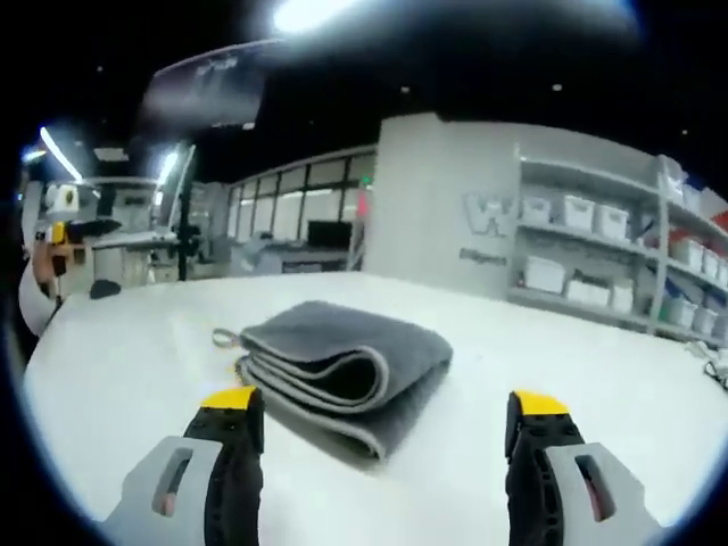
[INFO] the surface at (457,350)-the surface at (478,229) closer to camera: the surface at (457,350)
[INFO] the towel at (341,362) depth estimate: 158 mm
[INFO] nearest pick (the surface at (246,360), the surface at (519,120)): the surface at (246,360)
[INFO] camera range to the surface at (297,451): 134 mm
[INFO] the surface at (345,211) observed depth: 3856 mm
